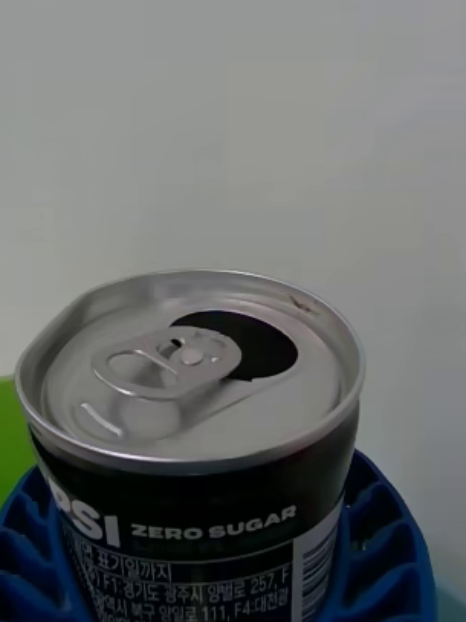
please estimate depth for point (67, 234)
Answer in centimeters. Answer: 35.8
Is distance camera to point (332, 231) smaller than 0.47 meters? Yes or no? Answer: Yes.
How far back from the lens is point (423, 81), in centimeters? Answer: 17.5
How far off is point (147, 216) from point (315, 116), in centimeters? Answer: 11.5
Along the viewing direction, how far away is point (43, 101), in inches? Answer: 12.8
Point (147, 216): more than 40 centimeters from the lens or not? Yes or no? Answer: No.
